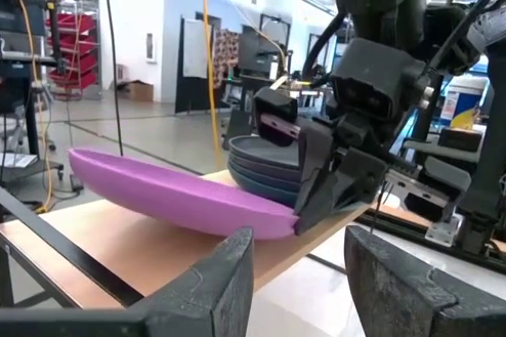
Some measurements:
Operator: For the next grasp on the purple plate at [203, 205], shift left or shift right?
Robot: Left.
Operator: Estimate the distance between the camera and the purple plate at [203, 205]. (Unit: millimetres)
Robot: 217 mm.
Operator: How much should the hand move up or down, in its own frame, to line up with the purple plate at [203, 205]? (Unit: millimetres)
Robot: 30 mm down.
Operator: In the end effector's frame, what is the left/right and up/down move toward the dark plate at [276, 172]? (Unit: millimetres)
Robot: 6 mm left, 47 mm down.
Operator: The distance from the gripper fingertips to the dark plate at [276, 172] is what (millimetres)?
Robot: 237 mm.
